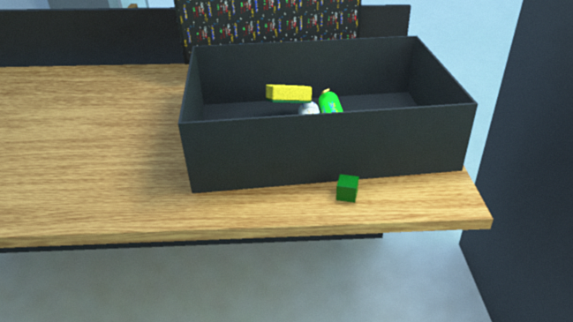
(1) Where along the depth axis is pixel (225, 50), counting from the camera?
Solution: 1.23 m.
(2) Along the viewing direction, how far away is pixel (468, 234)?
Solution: 1.95 m.
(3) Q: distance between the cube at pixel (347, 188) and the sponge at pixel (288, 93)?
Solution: 0.33 m.
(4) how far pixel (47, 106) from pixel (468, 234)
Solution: 1.64 m.
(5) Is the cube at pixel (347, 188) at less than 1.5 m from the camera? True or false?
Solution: True.
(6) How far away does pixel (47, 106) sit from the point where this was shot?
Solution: 1.34 m.
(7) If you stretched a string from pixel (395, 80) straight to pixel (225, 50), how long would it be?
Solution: 0.48 m.
